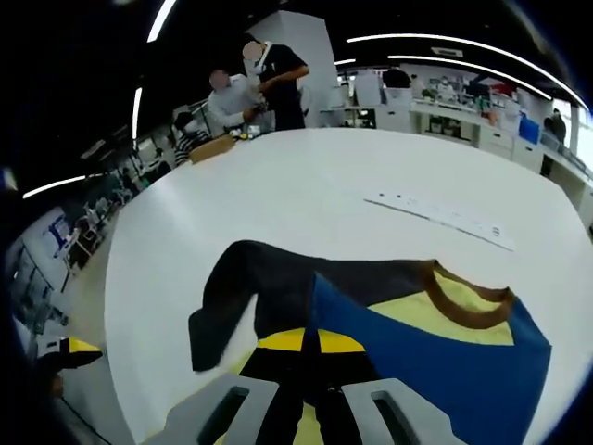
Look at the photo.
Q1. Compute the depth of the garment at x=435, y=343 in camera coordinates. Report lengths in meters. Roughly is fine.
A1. approx. 0.13 meters

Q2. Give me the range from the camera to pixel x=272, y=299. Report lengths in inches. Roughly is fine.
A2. approx. 8 inches

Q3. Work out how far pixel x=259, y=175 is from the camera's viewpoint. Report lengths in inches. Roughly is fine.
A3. approx. 22 inches

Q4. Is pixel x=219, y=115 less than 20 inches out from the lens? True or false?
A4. false

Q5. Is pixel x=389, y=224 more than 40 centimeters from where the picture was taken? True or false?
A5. false

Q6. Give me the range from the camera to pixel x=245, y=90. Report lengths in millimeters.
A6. approx. 1176 millimeters

